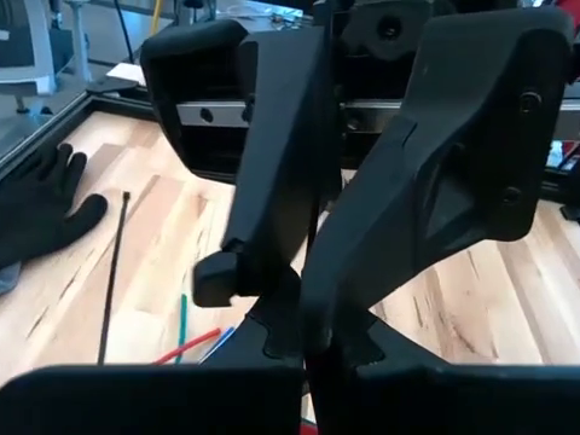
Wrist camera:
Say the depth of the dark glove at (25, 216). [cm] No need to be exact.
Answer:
38 cm
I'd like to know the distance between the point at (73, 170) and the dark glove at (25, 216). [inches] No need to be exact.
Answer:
3 in
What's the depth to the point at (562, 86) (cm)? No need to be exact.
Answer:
9 cm
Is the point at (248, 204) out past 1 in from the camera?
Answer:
yes
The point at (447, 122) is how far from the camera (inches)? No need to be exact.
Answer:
3 in
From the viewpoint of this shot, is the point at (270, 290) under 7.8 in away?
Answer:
yes
